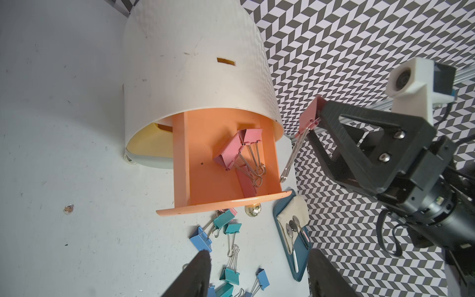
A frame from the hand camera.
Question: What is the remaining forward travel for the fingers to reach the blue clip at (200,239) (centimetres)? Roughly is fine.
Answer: 18 cm

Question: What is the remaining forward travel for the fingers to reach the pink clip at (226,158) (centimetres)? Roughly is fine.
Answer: 15 cm

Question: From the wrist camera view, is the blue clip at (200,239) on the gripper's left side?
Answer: yes

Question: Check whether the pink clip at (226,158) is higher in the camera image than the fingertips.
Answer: yes

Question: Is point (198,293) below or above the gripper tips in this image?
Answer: below

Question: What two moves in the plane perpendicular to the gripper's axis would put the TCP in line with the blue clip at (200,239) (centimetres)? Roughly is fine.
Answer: 11 cm left and 22 cm down

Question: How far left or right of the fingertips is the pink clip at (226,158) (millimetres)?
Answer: 33 mm left

